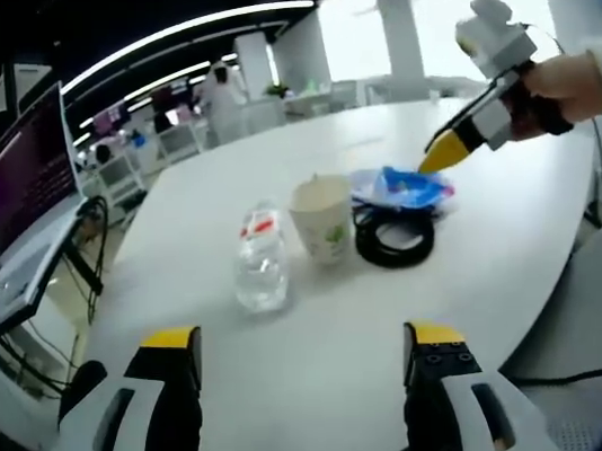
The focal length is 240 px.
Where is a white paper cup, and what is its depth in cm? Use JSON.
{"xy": [324, 215], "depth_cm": 22.7}
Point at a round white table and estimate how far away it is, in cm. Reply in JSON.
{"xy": [250, 399], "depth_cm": 15.8}
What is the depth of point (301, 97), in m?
3.13
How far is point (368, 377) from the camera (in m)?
0.16
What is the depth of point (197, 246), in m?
0.37
